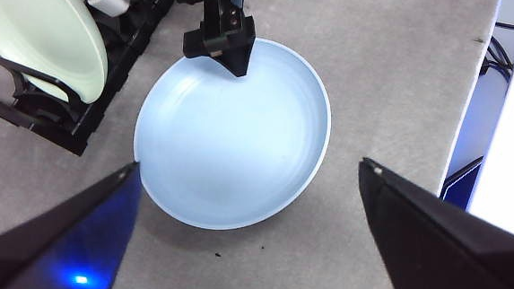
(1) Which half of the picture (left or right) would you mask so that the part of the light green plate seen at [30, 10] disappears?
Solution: left
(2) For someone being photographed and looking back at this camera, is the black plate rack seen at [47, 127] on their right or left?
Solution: right
